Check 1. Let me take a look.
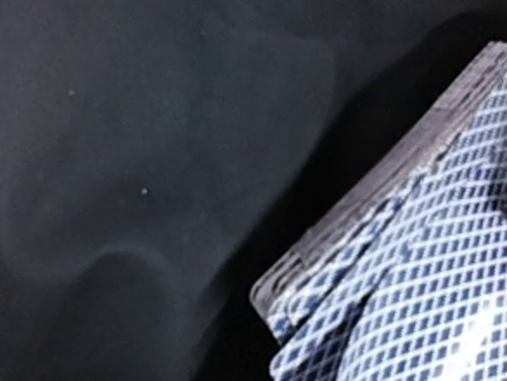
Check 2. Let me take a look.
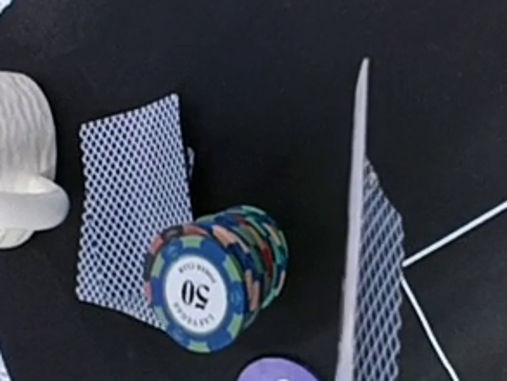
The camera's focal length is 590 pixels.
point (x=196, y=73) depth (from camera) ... 25.9 cm.
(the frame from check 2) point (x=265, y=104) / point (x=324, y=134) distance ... 3.0 cm.
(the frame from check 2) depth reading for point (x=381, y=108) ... 21.2 cm.
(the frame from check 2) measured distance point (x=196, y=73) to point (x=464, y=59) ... 11.8 cm.
